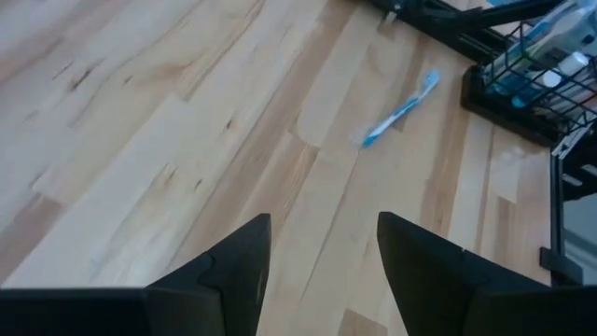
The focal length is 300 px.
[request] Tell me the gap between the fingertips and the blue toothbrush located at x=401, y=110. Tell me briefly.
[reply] Distance from the claw tips to the blue toothbrush located at x=401, y=110 is estimated at 33.2cm.
